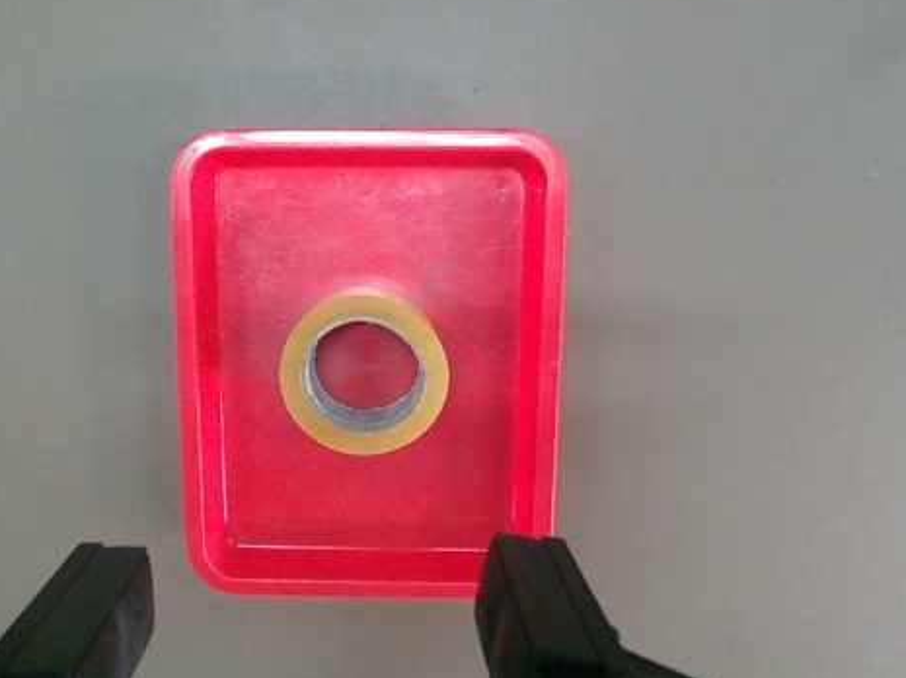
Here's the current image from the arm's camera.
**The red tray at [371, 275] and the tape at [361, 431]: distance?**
Roughly 11.1 cm in a straight line.

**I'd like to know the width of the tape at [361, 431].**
I'd say 11.1 cm.

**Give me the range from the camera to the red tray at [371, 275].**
Maybe 54.1 cm.

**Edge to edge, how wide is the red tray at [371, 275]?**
The red tray at [371, 275]: about 26.2 cm.

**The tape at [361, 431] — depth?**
It's roughly 51.3 cm from the lens.

